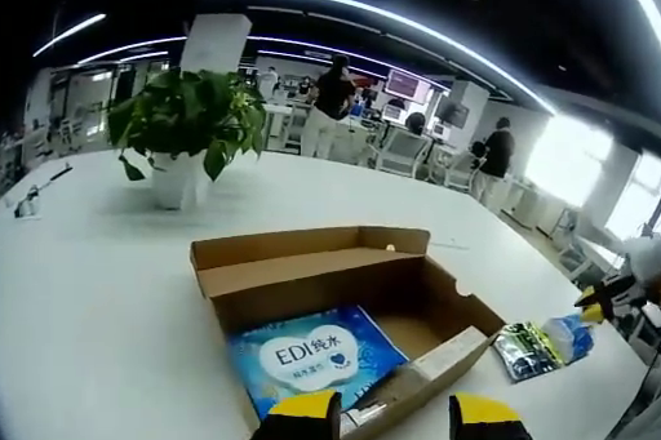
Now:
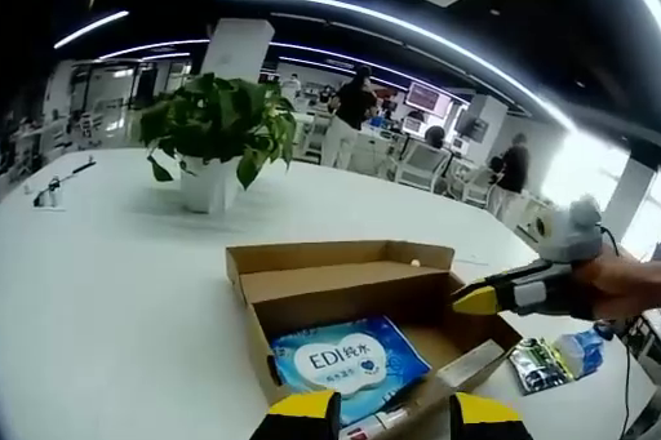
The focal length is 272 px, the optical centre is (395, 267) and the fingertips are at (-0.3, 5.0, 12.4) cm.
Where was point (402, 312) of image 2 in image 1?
[375, 301]
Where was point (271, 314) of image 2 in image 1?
[236, 308]
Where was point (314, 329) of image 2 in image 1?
[281, 323]
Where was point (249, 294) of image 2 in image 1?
[208, 289]
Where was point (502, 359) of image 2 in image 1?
[486, 346]
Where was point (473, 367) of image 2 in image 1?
[453, 356]
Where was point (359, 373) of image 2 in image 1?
[328, 368]
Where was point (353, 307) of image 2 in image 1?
[322, 298]
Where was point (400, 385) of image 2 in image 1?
[374, 378]
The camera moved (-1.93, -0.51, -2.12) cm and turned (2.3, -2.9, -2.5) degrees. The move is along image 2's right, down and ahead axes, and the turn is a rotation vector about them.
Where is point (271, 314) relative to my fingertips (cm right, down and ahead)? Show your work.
In image 1: (236, 308)
Lens distortion: too large to triangulate
Depth by eye ≈ 24.6 cm
Right of the camera ≈ -12.2 cm
Down from the camera ≈ 4.5 cm
Offset = (right, down, depth) − fingertips = (-12.2, 4.5, 24.6) − (-0.3, 5.0, 12.4) = (-11.9, -0.5, 12.2) cm
Would closing now pinch that exact spot? no
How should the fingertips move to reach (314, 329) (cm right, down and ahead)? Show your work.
In image 1: (281, 323)
Lens distortion: too large to triangulate
Depth by eye ≈ 29.7 cm
Right of the camera ≈ -9.4 cm
Down from the camera ≈ 7.1 cm
Offset = (right, down, depth) − fingertips = (-9.4, 7.1, 29.7) − (-0.3, 5.0, 12.4) = (-9.1, 2.1, 17.3) cm
Would closing now pinch that exact spot? no
